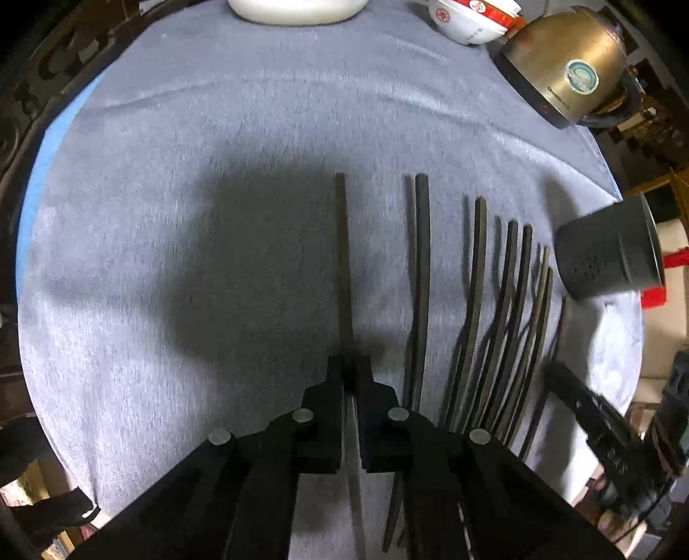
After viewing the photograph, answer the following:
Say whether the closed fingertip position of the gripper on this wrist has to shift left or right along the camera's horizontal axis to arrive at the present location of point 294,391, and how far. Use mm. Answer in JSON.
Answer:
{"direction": "left", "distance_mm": 24}

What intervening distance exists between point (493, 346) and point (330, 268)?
0.367 ft

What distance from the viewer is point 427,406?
0.14m

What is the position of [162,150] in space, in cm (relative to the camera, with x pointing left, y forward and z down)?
(11.4, 11.8, -9.1)

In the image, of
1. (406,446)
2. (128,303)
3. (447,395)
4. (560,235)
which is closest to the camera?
(406,446)

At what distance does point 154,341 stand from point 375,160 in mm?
162

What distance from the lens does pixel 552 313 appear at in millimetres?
165

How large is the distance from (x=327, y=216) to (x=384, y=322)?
0.208ft

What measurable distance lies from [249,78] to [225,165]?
0.283 ft

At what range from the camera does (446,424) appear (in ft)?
0.45

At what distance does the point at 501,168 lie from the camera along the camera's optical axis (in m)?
0.17

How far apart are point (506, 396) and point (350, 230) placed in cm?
15.1

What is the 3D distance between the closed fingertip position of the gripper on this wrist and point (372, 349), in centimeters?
1.7

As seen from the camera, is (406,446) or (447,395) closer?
(406,446)

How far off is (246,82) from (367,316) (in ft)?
0.61

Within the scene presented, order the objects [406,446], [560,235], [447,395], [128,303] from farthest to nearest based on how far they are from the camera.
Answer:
[560,235]
[447,395]
[128,303]
[406,446]

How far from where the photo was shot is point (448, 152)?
161 mm

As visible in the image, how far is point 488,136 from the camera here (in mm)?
175

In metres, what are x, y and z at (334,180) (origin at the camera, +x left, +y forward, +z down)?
(0.005, 0.139, -0.065)

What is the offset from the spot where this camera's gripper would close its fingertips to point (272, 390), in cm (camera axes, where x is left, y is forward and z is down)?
(3.4, -1.1, 1.1)

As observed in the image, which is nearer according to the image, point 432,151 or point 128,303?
point 128,303

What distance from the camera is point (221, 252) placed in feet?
0.40

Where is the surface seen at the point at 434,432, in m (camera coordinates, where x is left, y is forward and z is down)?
(-0.028, 0.071, 0.042)

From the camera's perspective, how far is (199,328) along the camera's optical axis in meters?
0.12

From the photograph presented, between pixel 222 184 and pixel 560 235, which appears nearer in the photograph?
pixel 222 184

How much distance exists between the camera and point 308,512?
0.375 feet

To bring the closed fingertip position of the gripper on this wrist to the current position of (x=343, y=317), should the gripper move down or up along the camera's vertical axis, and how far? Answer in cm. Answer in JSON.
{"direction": "up", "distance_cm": 2.4}
